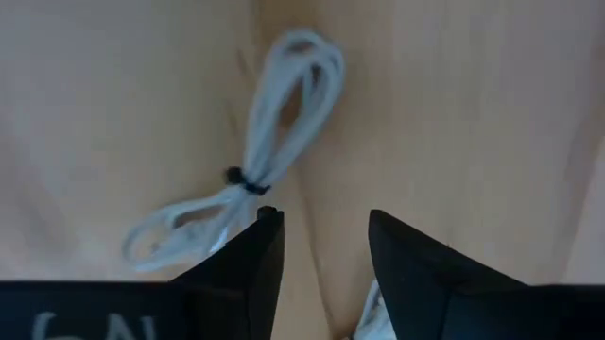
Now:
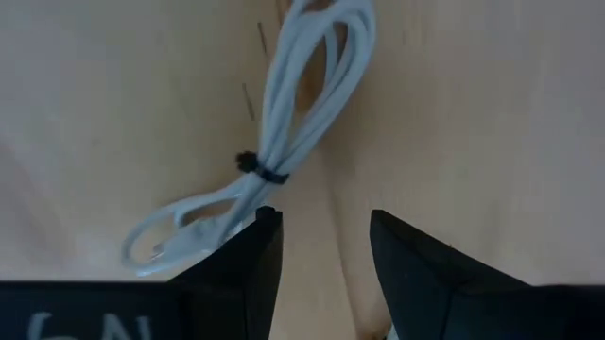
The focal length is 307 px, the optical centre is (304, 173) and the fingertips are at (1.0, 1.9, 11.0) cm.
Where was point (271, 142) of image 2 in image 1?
[255, 160]
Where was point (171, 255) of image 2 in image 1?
[166, 254]
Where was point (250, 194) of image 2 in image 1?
[237, 202]
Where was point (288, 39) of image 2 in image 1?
[271, 79]
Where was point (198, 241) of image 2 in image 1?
[190, 242]
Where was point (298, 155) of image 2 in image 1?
[278, 170]
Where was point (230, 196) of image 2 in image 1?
[218, 203]
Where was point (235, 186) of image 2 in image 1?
[223, 194]
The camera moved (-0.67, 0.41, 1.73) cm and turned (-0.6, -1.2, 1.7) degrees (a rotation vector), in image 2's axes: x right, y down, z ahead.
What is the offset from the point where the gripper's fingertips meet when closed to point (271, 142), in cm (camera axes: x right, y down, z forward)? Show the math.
Match in image 1: (255, 160)
Lens distortion: small, but the point shifts too little to triangulate reliably
Depth: about 10.1 cm
Right of the camera = (x - centre x) * depth / focal length = (271 - 304) * 10.1 / 307 = -1.1 cm
Down from the camera = (y - centre y) * depth / focal length = (142 - 173) * 10.1 / 307 = -1.0 cm
From the fingertips = (right, down, depth) - fingertips = (-1.1, -1.0, 10.1) - (1.0, 1.9, 11.0) = (-2.1, -2.9, -0.9) cm
Between the fingers? no
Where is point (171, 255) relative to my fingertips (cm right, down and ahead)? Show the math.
Match in image 1: (166, 254)
Lens distortion: small
With the camera's turn undone = (166, 254) rotated by (0.6, 1.2, -1.7) degrees = (176, 254)
Disparity in x = 176 - 171 = 5 px, too small to triangulate
Depth: about 11.9 cm
Right of the camera = (x - centre x) * depth / focal length = (171 - 304) * 11.9 / 307 = -5.2 cm
Down from the camera = (y - centre y) * depth / focal length = (255 - 173) * 11.9 / 307 = 3.2 cm
From the fingertips = (right, down, depth) - fingertips = (-5.2, 3.2, 11.9) - (1.0, 1.9, 11.0) = (-6.2, 1.3, 0.9) cm
Between the fingers? no
